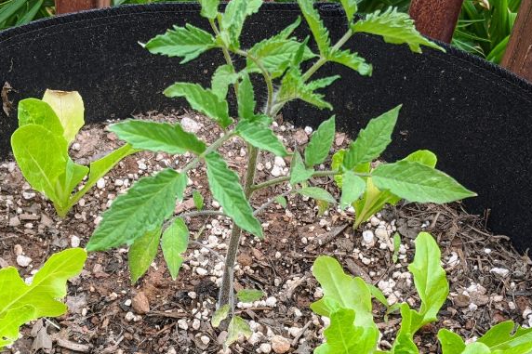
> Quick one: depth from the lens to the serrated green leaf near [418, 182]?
58.5 centimeters
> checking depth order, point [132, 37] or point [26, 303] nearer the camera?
point [26, 303]
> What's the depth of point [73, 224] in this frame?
75.1 centimeters
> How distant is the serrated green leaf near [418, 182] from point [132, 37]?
27.0 centimeters
